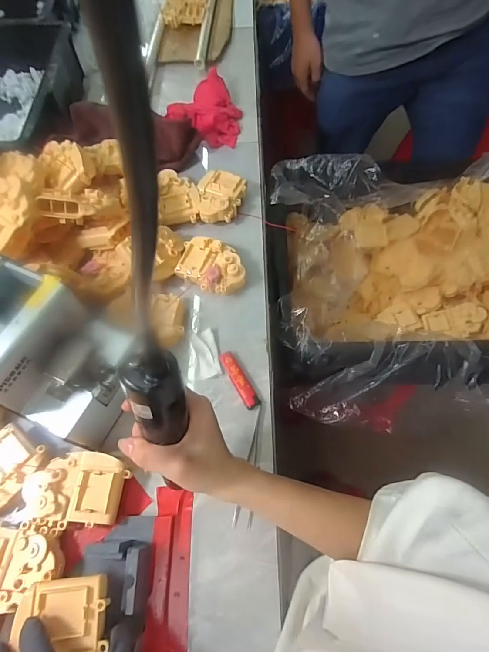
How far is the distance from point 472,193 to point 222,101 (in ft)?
1.705

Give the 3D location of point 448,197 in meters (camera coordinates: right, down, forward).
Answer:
(0.404, -0.254, 0.703)

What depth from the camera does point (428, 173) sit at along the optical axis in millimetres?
1038

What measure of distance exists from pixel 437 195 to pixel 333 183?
215 mm

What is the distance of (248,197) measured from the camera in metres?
0.583

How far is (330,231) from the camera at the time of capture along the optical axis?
0.739 metres

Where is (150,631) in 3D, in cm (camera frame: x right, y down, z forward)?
(-8.8, 28.6, 31.8)

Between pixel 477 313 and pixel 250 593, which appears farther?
pixel 477 313

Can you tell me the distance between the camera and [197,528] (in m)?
0.366

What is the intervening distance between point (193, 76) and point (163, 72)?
6.7 centimetres

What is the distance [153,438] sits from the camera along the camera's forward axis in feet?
0.845

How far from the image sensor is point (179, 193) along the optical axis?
0.553 meters

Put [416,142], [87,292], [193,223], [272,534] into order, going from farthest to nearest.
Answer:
1. [416,142]
2. [193,223]
3. [87,292]
4. [272,534]

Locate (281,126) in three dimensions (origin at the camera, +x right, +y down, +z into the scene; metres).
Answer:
(0.118, -0.635, 1.140)

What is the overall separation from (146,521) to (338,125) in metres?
0.943

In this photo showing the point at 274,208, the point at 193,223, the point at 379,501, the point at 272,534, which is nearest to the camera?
the point at 379,501

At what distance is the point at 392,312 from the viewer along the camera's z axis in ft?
2.251

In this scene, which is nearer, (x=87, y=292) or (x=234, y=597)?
(x=234, y=597)

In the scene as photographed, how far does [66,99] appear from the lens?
0.610 meters

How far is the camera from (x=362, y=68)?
0.785 meters

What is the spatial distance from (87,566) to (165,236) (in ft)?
1.335

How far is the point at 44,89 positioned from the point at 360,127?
2.263 ft
